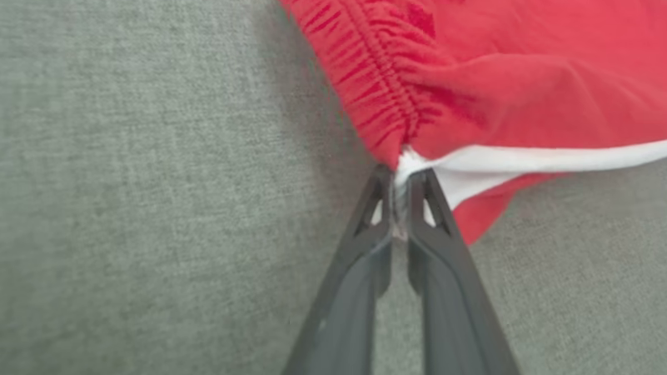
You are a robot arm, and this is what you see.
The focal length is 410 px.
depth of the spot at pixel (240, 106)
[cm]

Around 11.6 cm

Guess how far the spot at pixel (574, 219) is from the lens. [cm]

Around 15.2 cm

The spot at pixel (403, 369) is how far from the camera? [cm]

Around 11.1 cm

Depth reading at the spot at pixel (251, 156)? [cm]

Around 11.3 cm

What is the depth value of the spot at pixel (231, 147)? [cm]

Around 11.1 cm

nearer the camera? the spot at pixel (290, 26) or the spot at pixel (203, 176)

The spot at pixel (203, 176)

